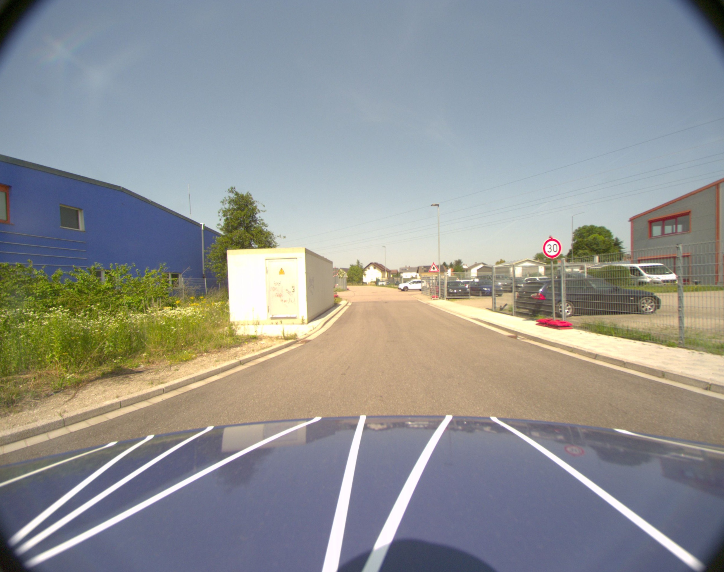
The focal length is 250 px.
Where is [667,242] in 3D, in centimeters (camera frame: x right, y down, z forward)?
(2504, -383, 2095)

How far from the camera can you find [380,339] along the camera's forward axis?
7836mm

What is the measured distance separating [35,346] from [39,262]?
11898mm

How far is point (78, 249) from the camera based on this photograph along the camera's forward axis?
523 inches

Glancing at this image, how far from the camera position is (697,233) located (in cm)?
1892

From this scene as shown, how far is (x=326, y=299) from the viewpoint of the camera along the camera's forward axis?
13747 millimetres

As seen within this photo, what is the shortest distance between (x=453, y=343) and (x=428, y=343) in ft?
2.22

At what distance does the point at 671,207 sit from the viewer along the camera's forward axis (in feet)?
67.2

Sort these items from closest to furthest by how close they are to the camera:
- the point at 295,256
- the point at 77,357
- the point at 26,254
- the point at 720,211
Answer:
the point at 77,357, the point at 295,256, the point at 26,254, the point at 720,211

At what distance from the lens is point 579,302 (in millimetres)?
7103

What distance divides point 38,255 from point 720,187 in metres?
40.5

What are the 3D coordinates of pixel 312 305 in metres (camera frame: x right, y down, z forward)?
(-2.10, 0.68, 10.47)

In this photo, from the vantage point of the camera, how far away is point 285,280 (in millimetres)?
9509

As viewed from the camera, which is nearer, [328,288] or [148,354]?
[148,354]

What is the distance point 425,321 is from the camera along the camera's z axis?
441 inches

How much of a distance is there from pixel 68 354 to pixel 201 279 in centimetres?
1984

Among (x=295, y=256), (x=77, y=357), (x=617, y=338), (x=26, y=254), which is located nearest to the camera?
(x=77, y=357)

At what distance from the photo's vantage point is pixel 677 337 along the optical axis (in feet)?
20.4

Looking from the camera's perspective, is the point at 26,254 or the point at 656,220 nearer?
the point at 26,254

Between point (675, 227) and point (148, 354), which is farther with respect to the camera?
point (675, 227)

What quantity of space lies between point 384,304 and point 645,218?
24978 millimetres

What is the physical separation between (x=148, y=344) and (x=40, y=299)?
641 cm

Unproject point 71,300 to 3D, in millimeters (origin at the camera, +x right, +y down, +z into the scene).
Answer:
(-10277, 413, 8937)
